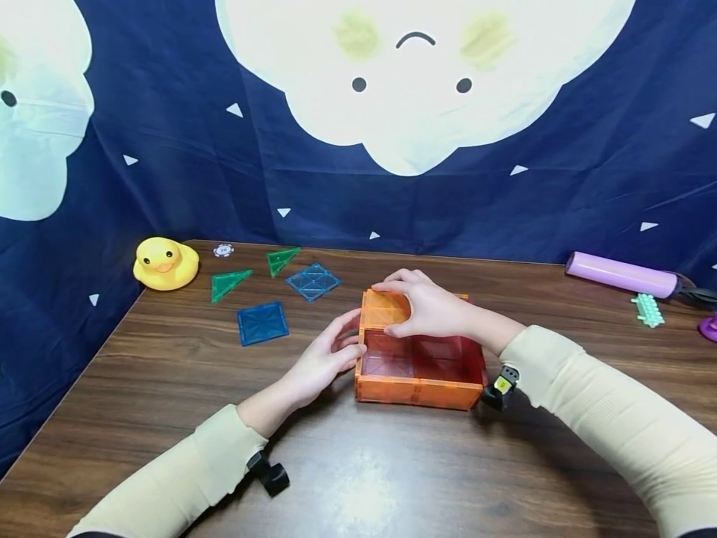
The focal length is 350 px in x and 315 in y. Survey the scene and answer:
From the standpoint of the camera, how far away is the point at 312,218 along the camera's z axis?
2.166ft

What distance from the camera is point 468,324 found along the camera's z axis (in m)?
0.408

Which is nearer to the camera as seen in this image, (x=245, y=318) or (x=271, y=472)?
(x=271, y=472)

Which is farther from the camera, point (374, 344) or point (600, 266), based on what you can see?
point (600, 266)

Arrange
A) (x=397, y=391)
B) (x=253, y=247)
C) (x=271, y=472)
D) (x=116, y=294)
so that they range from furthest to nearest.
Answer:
(x=253, y=247)
(x=116, y=294)
(x=397, y=391)
(x=271, y=472)

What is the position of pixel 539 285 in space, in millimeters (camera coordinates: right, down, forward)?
(341, 35, 664)

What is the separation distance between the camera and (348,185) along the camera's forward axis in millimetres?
587

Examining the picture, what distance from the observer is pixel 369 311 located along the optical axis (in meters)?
0.502

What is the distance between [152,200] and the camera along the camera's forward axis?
0.648m

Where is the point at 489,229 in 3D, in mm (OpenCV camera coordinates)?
(248, -82, 665)

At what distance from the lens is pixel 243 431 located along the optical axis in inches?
14.93

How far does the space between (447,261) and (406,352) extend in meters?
0.262

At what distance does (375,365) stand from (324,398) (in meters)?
0.092

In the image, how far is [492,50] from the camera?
16.27 inches

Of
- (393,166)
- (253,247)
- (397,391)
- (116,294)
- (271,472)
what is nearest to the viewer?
(271,472)

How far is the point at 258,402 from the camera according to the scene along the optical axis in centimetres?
39.9

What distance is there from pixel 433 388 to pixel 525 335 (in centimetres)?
13.5

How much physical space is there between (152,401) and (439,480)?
0.395m

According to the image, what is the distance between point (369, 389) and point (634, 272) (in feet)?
1.717

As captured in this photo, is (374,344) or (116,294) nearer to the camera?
(374,344)

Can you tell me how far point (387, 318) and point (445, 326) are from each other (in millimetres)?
99

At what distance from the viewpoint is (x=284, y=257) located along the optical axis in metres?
0.703

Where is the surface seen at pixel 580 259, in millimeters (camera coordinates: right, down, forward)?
(410, -19, 651)
